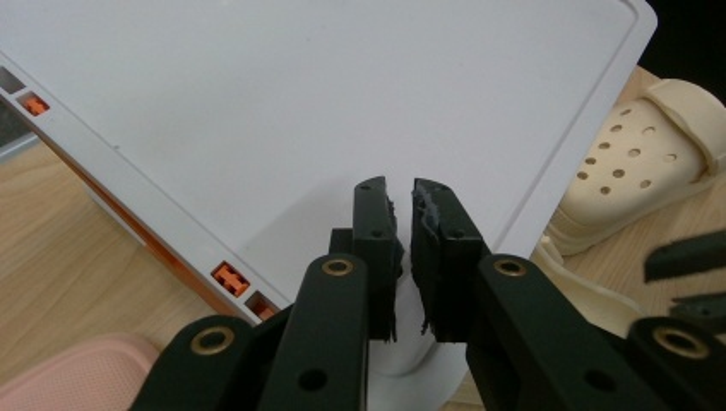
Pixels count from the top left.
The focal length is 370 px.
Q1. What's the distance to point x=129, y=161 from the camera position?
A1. I'd say 11 centimetres.

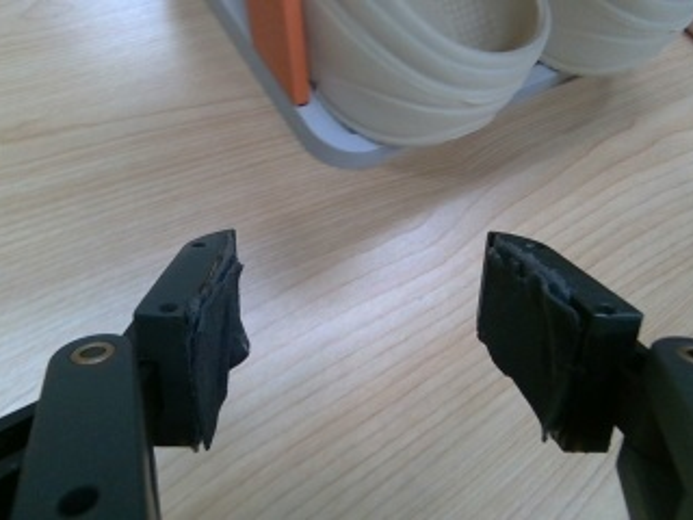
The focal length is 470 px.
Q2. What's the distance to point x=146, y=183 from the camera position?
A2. I'd say 17 centimetres.

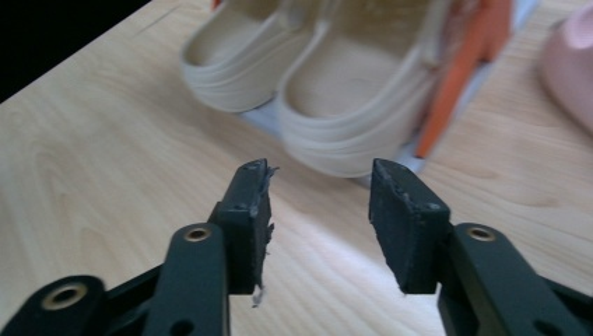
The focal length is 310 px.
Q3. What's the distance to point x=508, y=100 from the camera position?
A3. I'd say 23 centimetres.

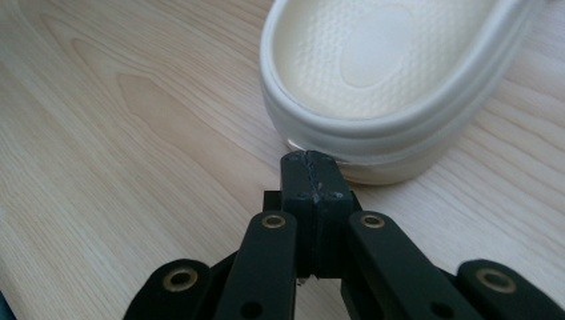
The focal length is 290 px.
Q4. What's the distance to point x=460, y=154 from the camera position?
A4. I'd say 13 centimetres.

